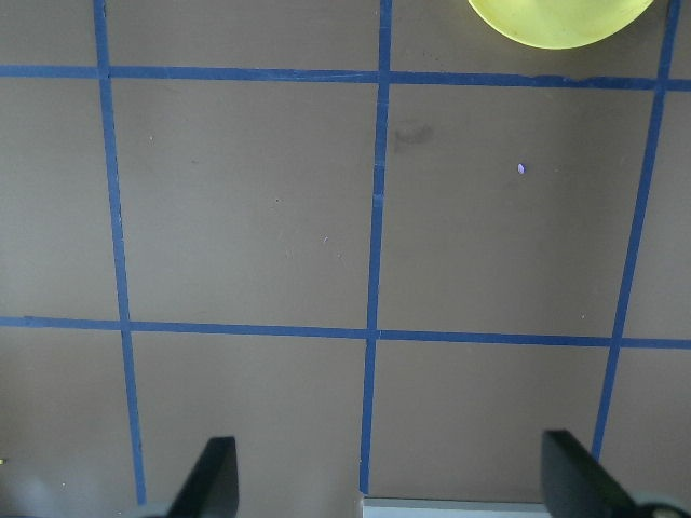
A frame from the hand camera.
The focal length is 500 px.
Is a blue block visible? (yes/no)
No.
Could you estimate how far the surface at (534, 137) is from the camera in millimeters? Just the number.
437
Where in the image can you see a yellow plate?
(561, 22)
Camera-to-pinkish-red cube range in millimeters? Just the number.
Pinkish-red cube not found.
